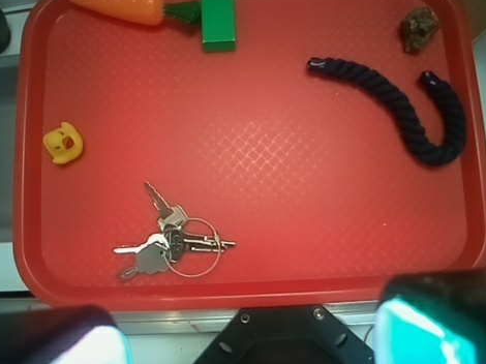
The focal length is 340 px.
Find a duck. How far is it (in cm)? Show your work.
Pixel: (63, 144)
Edge pixels: (48, 152), (80, 134)
Span in the image = √((80 − 48)² + (152 − 134)²) = 37 px
True span ≈ 3.1 cm
Distance = focal length × true span ÷ span in the image = 340 × 3.1 ÷ 37 = 28.5 cm
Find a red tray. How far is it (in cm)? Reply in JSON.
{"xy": [252, 287], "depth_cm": 27.8}
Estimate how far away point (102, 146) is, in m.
0.29
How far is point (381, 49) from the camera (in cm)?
30.6
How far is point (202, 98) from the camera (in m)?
0.30
